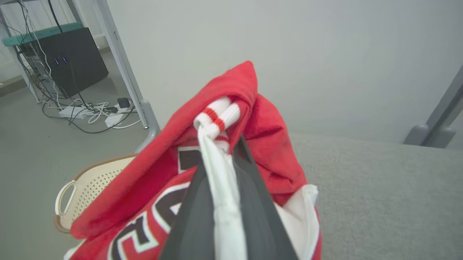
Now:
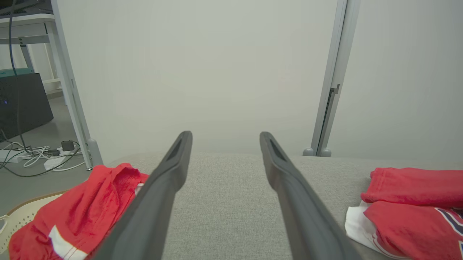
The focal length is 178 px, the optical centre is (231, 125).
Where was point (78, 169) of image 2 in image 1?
[136, 127]
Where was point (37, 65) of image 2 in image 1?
[86, 18]
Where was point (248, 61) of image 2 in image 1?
out of view
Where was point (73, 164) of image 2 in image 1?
[130, 122]
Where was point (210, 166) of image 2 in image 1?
[314, 168]
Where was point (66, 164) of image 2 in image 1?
[124, 121]
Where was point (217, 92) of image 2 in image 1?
[298, 41]
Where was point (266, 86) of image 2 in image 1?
[380, 30]
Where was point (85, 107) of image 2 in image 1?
[133, 65]
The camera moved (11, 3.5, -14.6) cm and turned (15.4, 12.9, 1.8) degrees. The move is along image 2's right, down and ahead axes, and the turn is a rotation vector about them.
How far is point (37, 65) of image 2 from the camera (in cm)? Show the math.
Match in image 1: (86, 18)
Lens distortion: too large to triangulate
Depth ~ 221.2 cm
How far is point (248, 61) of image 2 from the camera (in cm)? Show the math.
Match in image 1: out of view, so can't triangulate
Depth ~ 62.4 cm
